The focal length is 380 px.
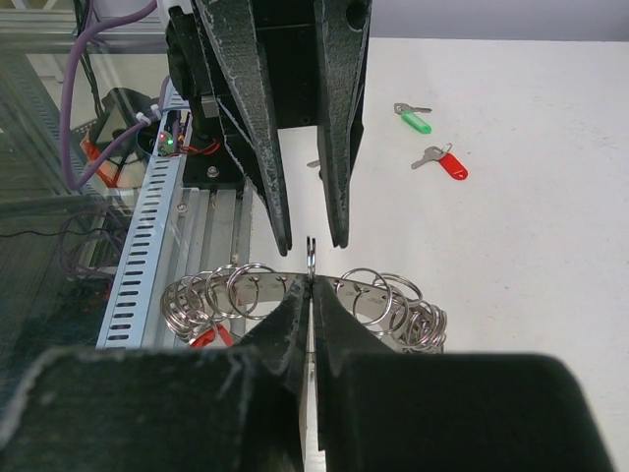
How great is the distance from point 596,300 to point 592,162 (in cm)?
21.4

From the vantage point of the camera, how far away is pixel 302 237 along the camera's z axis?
401mm

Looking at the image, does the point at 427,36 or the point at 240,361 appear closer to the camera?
the point at 240,361

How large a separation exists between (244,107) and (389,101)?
1.505 ft

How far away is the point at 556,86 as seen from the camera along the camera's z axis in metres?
0.590

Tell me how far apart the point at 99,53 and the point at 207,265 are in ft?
1.718

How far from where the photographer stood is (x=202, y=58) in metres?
0.370

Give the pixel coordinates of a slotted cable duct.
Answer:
(148, 247)

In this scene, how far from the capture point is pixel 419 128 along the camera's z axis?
50.9 cm

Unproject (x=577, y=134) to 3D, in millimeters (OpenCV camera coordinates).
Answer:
(360, -144, 522)

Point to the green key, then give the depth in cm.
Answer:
[415,120], 51.6 cm

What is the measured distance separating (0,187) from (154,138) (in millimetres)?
580

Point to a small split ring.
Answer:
(312,252)

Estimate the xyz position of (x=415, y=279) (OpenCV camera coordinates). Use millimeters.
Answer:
(97, 40, 376)

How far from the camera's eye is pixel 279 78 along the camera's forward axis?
17.2 cm

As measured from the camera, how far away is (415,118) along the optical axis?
51.9cm

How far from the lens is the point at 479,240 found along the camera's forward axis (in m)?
0.408

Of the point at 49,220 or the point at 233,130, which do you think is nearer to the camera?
the point at 233,130

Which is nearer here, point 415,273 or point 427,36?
point 415,273

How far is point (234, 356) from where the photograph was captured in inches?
1.35
